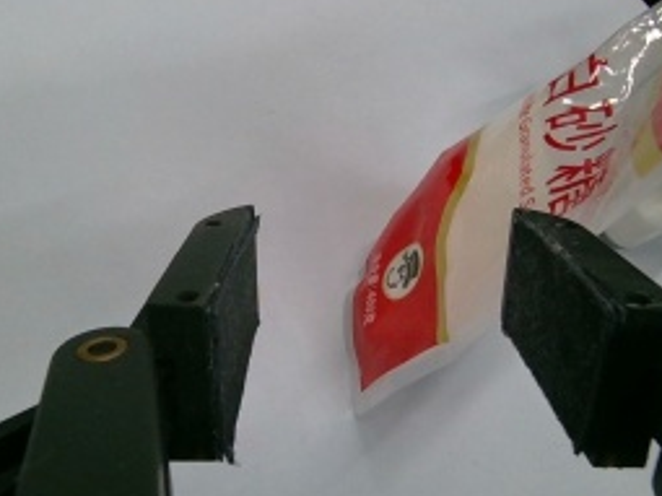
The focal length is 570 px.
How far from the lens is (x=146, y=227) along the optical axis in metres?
0.21

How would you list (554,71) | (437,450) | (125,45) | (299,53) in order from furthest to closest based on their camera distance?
1. (554,71)
2. (299,53)
3. (125,45)
4. (437,450)

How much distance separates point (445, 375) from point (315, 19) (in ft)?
0.70

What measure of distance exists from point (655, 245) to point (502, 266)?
25.9 cm

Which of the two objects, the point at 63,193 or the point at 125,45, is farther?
the point at 125,45

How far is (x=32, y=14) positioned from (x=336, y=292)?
0.18 metres

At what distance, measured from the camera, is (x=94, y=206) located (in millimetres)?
208

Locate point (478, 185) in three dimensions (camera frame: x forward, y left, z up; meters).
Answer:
(0.194, -0.051, 0.021)

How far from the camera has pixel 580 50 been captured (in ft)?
1.51

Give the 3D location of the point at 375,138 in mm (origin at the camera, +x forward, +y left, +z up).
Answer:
(296, -23, 57)

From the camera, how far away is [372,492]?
7.90 inches

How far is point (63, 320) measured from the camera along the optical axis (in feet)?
0.61

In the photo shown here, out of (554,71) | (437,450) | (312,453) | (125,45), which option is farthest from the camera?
(554,71)

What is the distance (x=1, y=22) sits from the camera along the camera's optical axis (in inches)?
9.04

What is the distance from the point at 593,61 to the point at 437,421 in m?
0.14

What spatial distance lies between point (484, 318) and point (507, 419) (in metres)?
0.10

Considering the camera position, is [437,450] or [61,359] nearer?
[61,359]

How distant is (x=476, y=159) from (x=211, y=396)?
0.15 m

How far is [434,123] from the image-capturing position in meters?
0.33

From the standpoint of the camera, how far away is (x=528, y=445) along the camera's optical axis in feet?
0.80

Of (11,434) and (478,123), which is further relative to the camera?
(478,123)

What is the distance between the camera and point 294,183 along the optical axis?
0.26 meters

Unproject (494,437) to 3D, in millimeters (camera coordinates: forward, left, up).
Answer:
(236, -68, -79)
